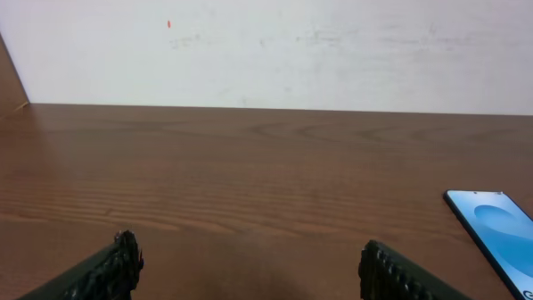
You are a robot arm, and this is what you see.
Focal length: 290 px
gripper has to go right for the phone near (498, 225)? Yes.
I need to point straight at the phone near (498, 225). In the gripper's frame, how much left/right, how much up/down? It's 27.6 cm right and 13.8 cm down in the gripper's frame.
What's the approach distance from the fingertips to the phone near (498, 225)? 18.0 cm in the pointing direction.
